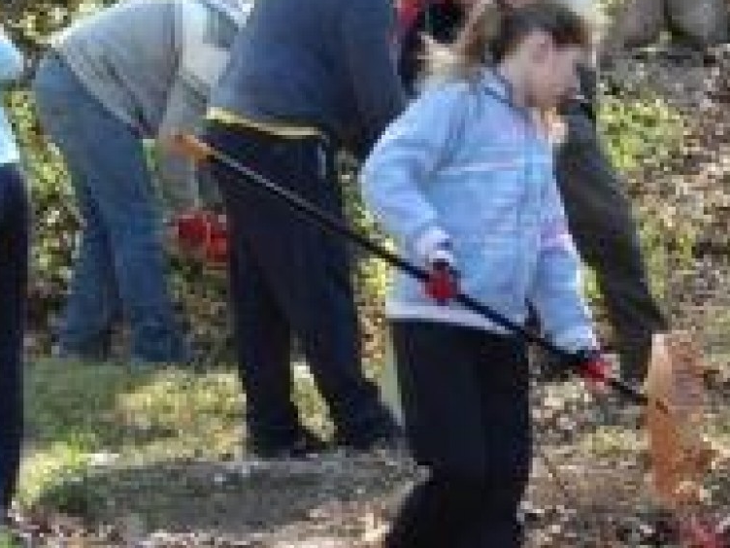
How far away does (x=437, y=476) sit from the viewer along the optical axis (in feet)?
26.0

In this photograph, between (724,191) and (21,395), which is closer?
(21,395)

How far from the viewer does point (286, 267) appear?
34.6 ft

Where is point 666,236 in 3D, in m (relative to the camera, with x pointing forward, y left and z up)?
(14.10, -1.36, 0.17)

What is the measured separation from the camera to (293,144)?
10.5 metres

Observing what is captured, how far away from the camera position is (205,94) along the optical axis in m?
12.1

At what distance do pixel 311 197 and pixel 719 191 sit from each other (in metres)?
4.46

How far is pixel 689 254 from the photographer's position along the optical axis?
14.0m

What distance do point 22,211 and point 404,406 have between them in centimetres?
174

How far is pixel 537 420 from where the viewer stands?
11.3 m

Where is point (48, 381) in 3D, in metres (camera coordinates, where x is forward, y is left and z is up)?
(12.15, 1.23, -0.42)

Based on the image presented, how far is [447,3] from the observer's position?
35.5 feet

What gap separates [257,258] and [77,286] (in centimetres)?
221

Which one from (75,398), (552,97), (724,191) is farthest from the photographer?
(724,191)

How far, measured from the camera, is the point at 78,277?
501 inches

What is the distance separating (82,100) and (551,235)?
183 inches

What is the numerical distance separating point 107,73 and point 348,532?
319cm

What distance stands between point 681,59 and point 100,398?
5261 millimetres

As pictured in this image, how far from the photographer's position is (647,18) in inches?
635

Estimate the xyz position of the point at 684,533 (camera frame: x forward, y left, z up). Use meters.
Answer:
(9.18, -0.94, -0.76)

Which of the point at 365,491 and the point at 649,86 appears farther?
the point at 649,86

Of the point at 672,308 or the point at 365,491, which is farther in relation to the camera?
the point at 672,308

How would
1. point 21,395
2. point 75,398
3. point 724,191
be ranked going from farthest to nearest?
point 724,191, point 75,398, point 21,395
